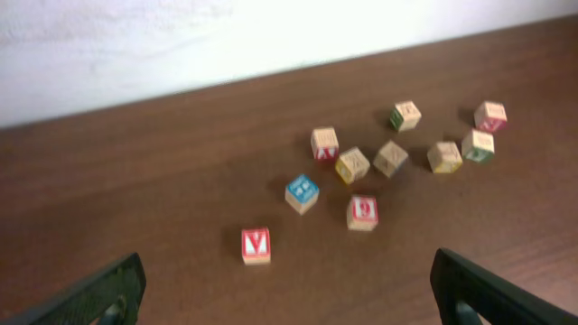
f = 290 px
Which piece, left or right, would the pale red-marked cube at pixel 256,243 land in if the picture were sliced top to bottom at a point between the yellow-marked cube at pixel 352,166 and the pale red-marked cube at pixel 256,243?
left
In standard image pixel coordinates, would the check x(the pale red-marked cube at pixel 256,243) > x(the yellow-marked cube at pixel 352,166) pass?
no
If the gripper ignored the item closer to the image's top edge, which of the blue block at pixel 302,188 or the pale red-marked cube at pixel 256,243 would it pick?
the pale red-marked cube
